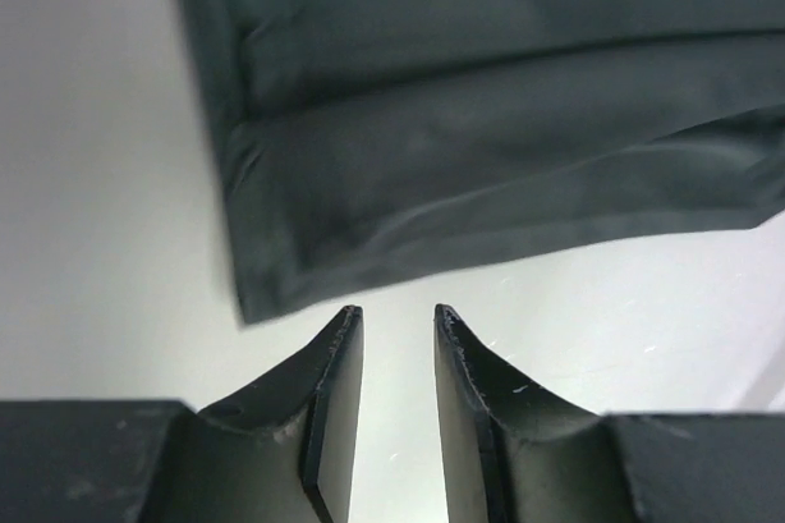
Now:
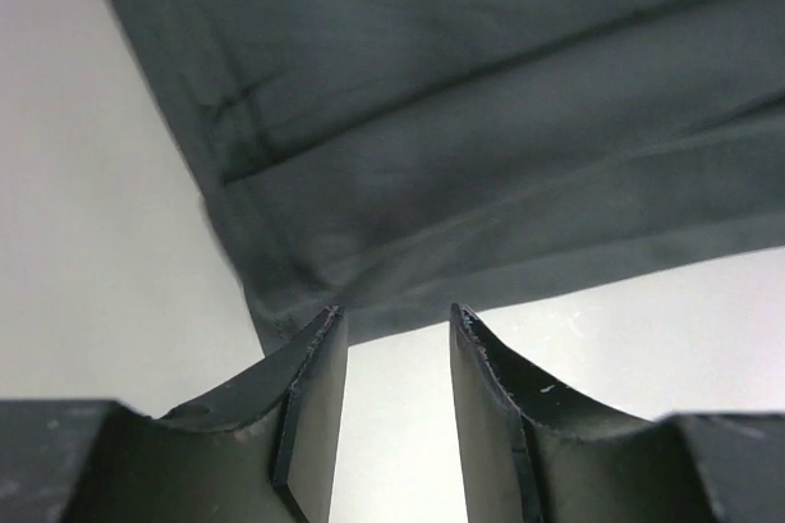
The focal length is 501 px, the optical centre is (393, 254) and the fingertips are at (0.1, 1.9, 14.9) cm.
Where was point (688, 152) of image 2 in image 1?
[620, 157]
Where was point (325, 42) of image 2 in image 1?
out of view
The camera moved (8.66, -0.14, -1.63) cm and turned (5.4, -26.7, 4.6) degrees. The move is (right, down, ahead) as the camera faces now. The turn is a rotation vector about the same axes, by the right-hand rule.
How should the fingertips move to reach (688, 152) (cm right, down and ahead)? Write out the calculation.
Match in image 1: (620, 157)
Lens distortion: small
Without the rotation = (620, 157) rotated by (-5.4, 26.7, -4.6) degrees = (990, 138)
Disparity in x = 990 - 688 = 302 px
Pixels from centre = 990 - 393 = 597 px
Depth = (focal length × move right - pixels from centre × move ahead) / disparity = (501 × 8.66 - 597 × (-1.63)) / 302 = (4338.66 - (-973.11)) / 302 = 5311.77 / 302 = 17.6 cm
Right of the camera = (x - centre x) × depth / focal length = (688 - 393) × 17.6 / 501 = 10.4 cm
Down from the camera = (y - centre y) × depth / focal length = (152 - 254) × 17.6 / 501 = -3.6 cm
From the fingertips = (right, down, depth) - fingertips = (10.4, -3.6, 17.6) - (0.1, 1.9, 14.9) = (10.3, -5.5, 2.7) cm
If I closed now, would that point be between the fingertips? no
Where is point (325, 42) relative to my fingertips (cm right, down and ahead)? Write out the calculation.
Match in image 1: out of view, so can't triangulate
Estimated depth ≈ 16.1 cm
Right of the camera = (x - centre x) × depth / focal length = (325 - 393) × 16.1 / 501 = -2.2 cm
Down from the camera = (y - centre y) × depth / focal length = (42 - 254) × 16.1 / 501 = -6.8 cm
From the fingertips = (right, down, depth) - fingertips = (-2.2, -6.8, 16.1) - (0.1, 1.9, 14.9) = (-2.3, -8.7, 1.2) cm
If I closed now, would that point be between the fingertips? no
